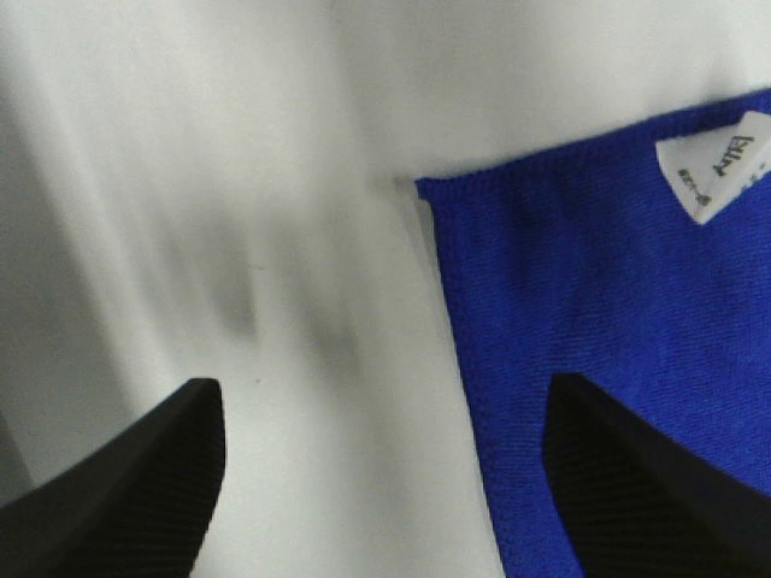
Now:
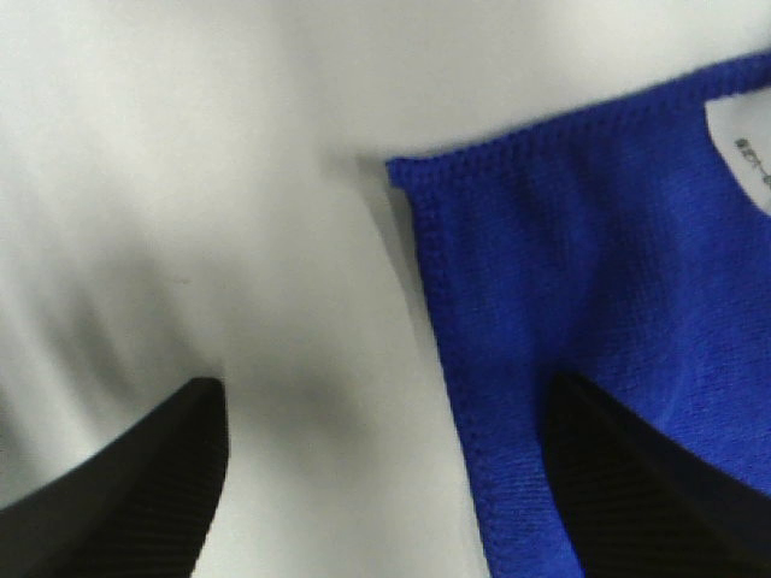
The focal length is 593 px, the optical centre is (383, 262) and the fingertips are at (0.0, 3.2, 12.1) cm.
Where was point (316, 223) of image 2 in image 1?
[360, 228]
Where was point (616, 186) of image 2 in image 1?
[589, 203]
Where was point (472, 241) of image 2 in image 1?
[479, 243]
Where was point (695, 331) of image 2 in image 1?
[656, 319]
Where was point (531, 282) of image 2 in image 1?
[525, 276]
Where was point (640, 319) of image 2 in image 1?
[610, 307]
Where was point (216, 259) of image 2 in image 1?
[284, 253]
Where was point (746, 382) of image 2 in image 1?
[701, 364]
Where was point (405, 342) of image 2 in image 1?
[425, 321]
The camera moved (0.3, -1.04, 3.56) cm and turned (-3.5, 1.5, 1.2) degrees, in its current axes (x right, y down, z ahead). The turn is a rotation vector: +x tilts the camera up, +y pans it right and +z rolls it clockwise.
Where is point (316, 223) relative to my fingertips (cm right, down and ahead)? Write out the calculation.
Same point in image 1: (360, 228)
Lens distortion: small
With the camera's turn undone = (360, 228) rotated by (3.5, -1.5, -1.2) degrees = (343, 192)
Parallax in y = 192 − 223 = -31 px
Pixels from centre = 192 − 262 = -70 px
Depth = (focal length × move down − pixels from centre × move ahead) / parallax = (593 × (-1.04) − (-70) × 3.56) / (-31) = (-616.72 − (-249.2)) / (-31) = -367.52 / (-31) = 11.9 cm
Right of the camera = (x − centre x) × depth / focal length = (316 − 383) × 11.9 / 593 = -1.3 cm
Down from the camera = (y − centre y) × depth / focal length = (223 − 262) × 11.9 / 593 = -0.8 cm
From the fingertips = (right, down, depth) − fingertips = (-1.3, -0.8, 11.9) − (0.0, 3.2, 12.1) = (-1.3, -4.0, -0.2) cm
Between the fingers? no
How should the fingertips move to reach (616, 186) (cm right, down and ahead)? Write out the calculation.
Same point in image 1: (589, 203)
Lens distortion: small
With the camera's turn undone = (589, 203) rotated by (3.5, -1.5, -1.2) degrees = (572, 163)
Parallax in x = 572 − 616 = -44 px
Pixels from centre = 572 − 383 = 189 px
Depth = (focal length × move right − pixels from centre × move ahead) / parallax = (593 × 0.3 − 189 × 3.56) / (-44) = (177.9 − 672.84) / (-44) = -494.94 / (-44) = 11.2 cm
Right of the camera = (x − centre x) × depth / focal length = (616 − 383) × 11.2 / 593 = 4.4 cm
Down from the camera = (y − centre y) × depth / focal length = (186 − 262) × 11.2 / 593 = -1.4 cm
From the fingertips = (right, down, depth) − fingertips = (4.4, -1.4, 11.2) − (0.0, 3.2, 12.1) = (4.4, -4.6, -0.9) cm
Between the fingers? no
